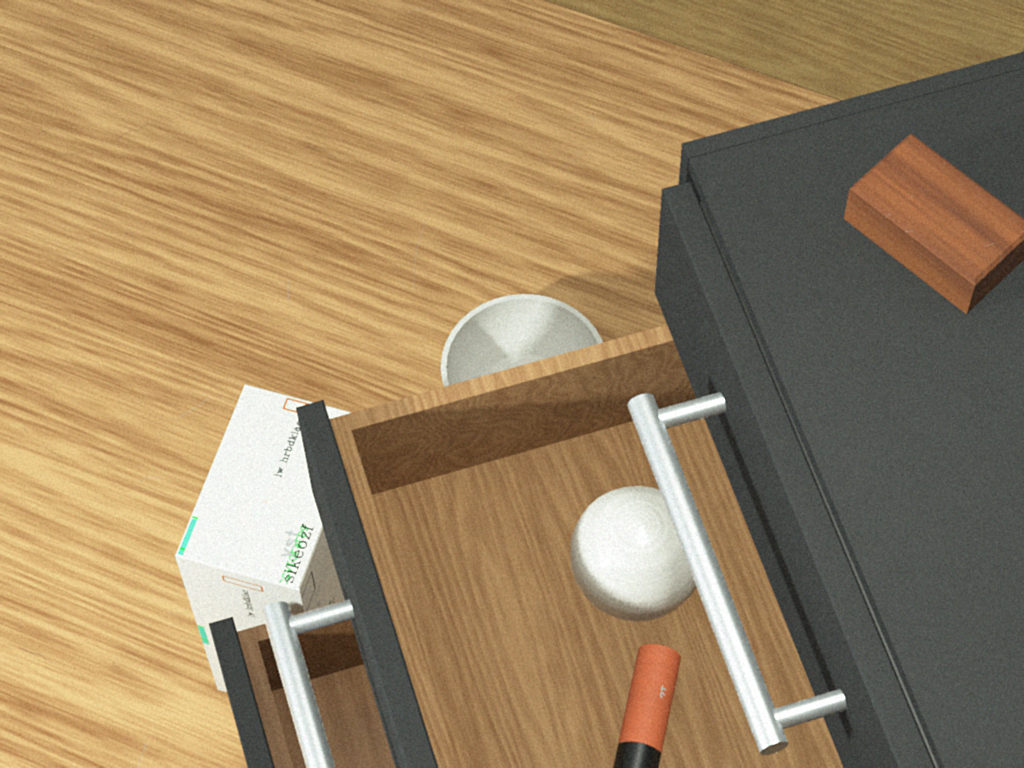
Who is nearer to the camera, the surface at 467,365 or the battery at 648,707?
The battery at 648,707.

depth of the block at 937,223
89.9 cm.

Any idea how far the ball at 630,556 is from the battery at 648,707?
6.3 cm.

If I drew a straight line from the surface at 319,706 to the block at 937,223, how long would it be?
46.2 cm.

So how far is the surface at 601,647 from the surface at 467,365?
40.0 cm.

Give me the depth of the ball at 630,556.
99.7 cm.

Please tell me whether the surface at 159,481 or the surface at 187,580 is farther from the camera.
The surface at 159,481.

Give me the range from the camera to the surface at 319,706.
121.7 cm.

